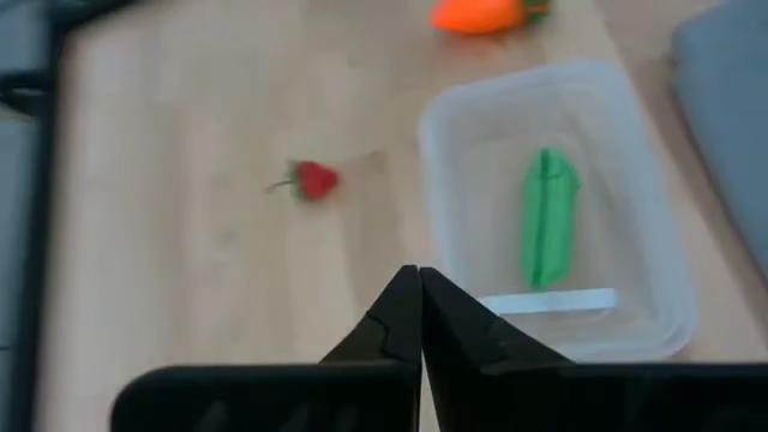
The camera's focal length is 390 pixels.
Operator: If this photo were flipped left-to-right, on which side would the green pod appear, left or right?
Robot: left
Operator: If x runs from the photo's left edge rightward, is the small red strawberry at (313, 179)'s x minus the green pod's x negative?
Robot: yes
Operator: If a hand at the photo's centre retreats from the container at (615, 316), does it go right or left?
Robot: left
